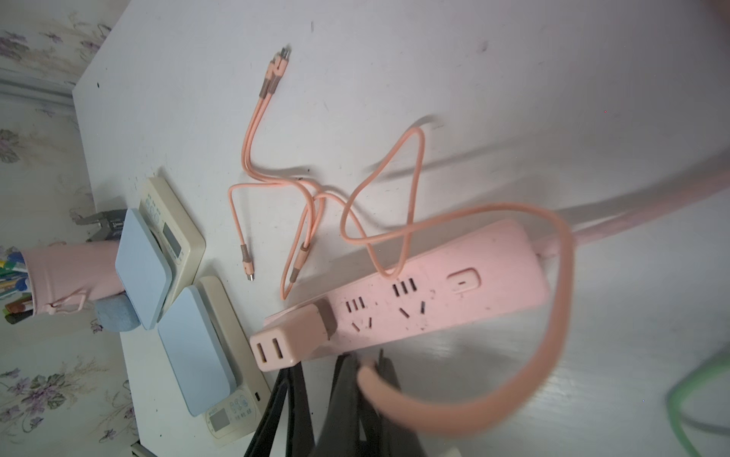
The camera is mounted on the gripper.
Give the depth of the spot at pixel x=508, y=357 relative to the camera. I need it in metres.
0.165 m
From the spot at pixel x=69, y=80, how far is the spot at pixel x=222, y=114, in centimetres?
52.9 cm
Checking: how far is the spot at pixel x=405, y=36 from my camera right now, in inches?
6.9 in
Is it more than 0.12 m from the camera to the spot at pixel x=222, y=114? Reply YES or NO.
YES
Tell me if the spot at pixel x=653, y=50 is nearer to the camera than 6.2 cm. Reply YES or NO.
NO
